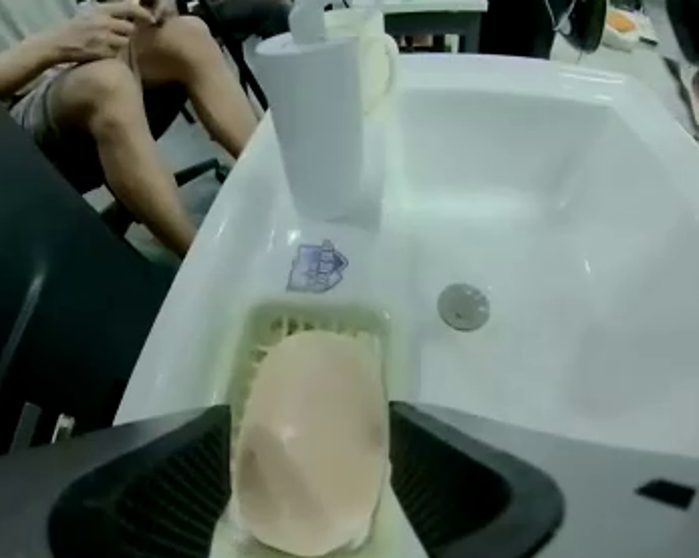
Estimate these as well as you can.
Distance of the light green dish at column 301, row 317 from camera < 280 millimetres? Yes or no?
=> yes
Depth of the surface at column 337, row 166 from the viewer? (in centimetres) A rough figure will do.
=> 18
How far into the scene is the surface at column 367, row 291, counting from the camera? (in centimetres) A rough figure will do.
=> 18
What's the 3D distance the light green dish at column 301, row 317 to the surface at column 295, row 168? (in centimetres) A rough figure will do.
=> 9
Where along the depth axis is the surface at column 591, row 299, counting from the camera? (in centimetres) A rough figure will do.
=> 33
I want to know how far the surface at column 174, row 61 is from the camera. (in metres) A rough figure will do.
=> 0.46
